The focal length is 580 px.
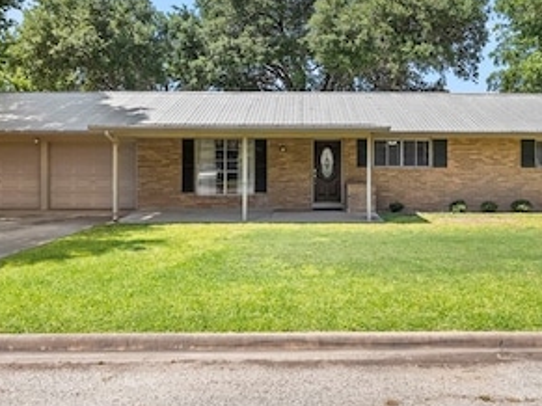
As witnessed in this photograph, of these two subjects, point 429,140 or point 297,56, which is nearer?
point 429,140

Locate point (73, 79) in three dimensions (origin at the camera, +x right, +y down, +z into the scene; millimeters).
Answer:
(-10172, -6535, 30774)

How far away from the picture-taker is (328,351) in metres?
5.06

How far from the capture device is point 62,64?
29659 mm

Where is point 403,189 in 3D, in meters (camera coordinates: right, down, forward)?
(3.72, -0.41, 15.99)

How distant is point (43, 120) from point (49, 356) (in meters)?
12.6

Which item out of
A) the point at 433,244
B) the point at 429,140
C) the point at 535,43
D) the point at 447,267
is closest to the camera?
the point at 447,267

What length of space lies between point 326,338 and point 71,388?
205 cm

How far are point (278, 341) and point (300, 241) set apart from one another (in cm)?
535

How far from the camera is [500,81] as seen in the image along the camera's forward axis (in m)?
27.2

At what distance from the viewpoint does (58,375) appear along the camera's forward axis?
470 cm

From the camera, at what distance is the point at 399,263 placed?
8.15 metres

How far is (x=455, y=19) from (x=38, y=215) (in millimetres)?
22297

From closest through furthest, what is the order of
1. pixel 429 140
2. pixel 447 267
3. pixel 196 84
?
1. pixel 447 267
2. pixel 429 140
3. pixel 196 84

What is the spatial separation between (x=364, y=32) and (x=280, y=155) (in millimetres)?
14504

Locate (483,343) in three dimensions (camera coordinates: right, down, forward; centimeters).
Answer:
(185, 120, 501)

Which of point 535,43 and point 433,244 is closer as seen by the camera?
point 433,244

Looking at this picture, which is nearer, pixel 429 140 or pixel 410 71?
pixel 429 140

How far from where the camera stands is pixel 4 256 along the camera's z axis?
9541 millimetres

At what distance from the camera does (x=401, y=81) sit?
29.7m

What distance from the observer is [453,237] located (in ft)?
34.9

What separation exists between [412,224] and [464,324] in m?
7.70

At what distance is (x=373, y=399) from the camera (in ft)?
13.4
